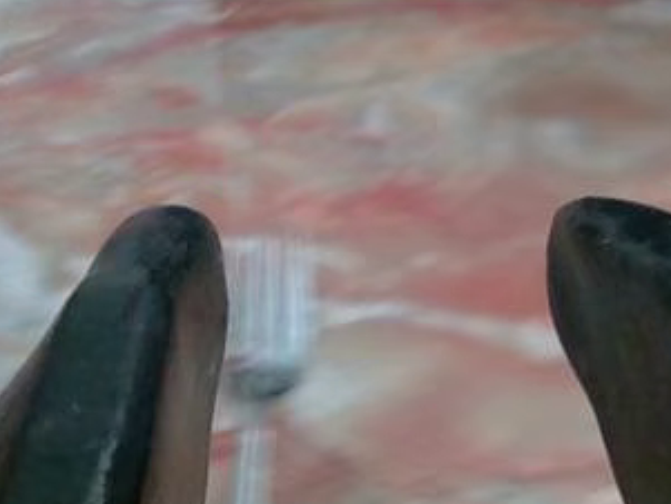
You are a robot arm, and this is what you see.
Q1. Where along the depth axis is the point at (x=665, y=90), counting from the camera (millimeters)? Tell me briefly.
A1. The camera is 412 mm from the point at (x=665, y=90).

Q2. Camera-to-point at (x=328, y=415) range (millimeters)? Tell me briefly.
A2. It's 238 mm away.

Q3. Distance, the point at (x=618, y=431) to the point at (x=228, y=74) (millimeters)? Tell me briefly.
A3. roughly 356 mm

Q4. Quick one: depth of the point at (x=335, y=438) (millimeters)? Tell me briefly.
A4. 231 mm or so.

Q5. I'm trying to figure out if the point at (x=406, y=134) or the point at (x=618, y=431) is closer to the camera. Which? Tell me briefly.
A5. The point at (x=618, y=431), I think.

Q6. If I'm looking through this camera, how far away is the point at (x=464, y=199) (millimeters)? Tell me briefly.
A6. I'd estimate 328 mm.

